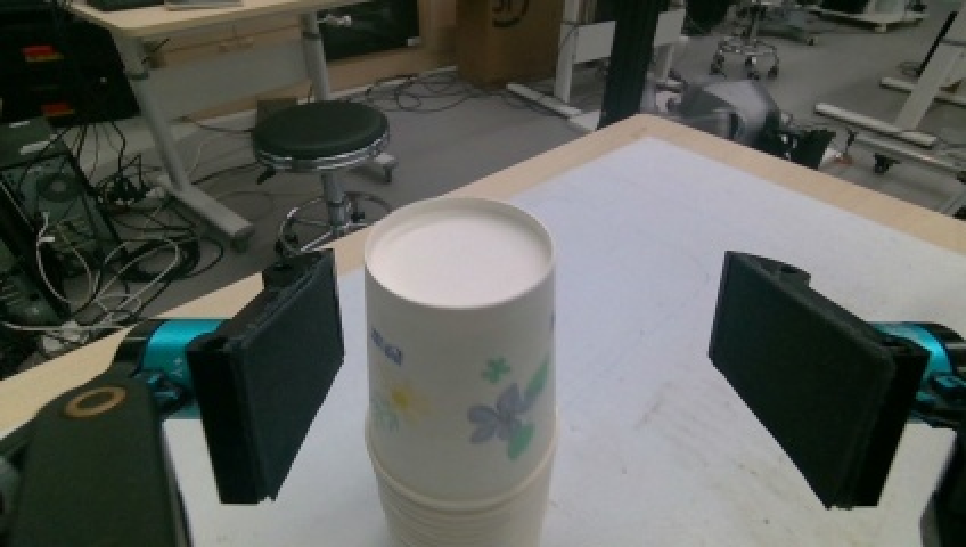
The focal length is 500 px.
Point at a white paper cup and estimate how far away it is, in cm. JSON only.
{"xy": [461, 420], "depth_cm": 13.8}
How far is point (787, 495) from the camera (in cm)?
26.7
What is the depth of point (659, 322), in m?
0.369
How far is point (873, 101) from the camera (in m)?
2.548
